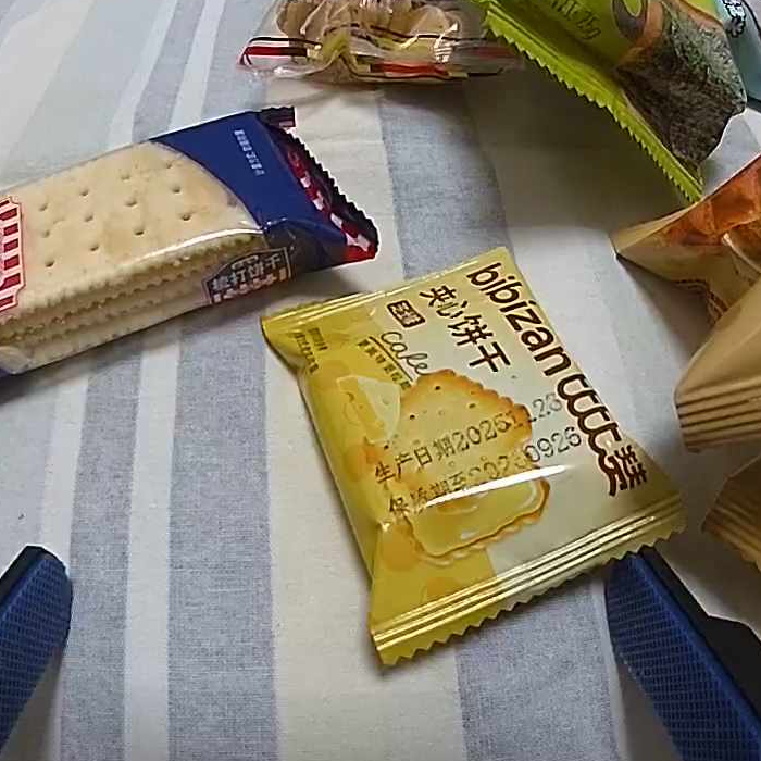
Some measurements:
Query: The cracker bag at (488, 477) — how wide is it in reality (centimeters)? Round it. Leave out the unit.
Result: 5
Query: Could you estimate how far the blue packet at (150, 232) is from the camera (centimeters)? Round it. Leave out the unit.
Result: 13
